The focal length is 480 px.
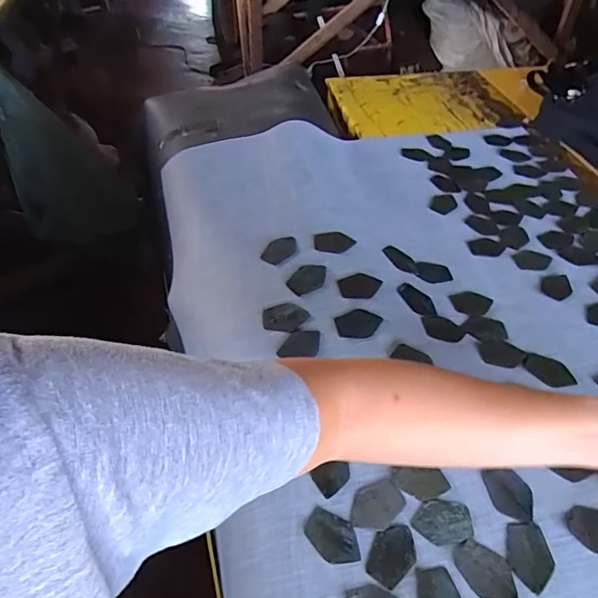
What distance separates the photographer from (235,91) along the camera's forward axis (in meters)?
0.995

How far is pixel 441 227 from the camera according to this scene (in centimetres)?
72.7

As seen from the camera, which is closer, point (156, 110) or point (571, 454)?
point (571, 454)

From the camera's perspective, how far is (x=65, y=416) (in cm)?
16.4

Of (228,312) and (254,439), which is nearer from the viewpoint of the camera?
(254,439)

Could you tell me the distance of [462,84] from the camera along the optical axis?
109.5cm

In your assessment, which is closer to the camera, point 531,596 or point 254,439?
point 254,439

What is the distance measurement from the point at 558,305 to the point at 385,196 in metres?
0.293

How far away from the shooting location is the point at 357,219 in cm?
68.1

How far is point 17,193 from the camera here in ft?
5.459

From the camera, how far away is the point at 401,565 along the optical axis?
431 millimetres

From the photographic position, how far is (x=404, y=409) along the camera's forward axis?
33.6 centimetres

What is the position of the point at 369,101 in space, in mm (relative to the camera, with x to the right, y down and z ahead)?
(148, -417, 1016)

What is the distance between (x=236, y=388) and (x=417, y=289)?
42.1cm

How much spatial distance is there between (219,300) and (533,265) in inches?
17.57

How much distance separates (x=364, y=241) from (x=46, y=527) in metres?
0.552

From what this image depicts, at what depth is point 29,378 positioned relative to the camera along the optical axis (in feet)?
0.528

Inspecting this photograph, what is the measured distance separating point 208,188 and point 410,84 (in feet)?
1.974

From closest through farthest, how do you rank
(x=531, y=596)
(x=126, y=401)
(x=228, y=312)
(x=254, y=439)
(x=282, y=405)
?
(x=126, y=401) < (x=254, y=439) < (x=282, y=405) < (x=531, y=596) < (x=228, y=312)

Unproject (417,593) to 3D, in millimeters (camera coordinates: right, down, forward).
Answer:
(103, 256, 417)

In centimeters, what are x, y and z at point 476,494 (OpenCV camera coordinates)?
(16.9, 18.7, 46.0)

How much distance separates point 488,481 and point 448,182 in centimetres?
52.2

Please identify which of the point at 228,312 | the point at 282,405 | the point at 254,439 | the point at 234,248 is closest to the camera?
the point at 254,439
